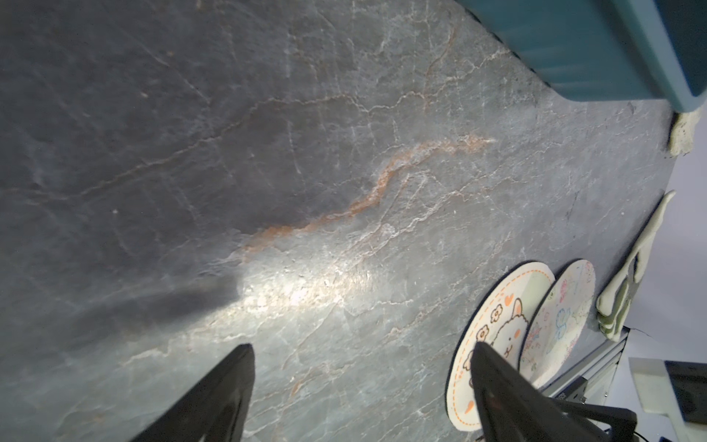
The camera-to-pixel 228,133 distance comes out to 98 millimetres.
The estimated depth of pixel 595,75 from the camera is 141 millimetres.
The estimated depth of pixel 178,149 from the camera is 92 millimetres.
